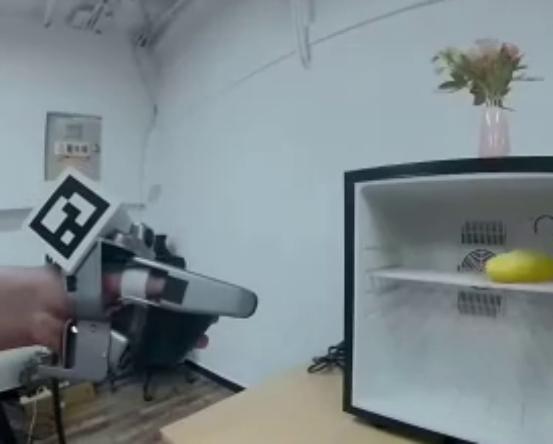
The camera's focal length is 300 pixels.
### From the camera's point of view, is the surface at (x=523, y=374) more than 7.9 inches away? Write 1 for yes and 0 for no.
1

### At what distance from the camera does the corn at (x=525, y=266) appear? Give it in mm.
360 millimeters

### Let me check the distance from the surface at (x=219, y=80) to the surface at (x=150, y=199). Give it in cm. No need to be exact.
125 centimeters

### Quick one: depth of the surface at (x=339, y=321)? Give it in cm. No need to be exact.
137 centimeters

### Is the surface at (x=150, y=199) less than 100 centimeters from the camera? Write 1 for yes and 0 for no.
0

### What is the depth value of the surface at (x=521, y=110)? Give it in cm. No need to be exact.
87 centimeters

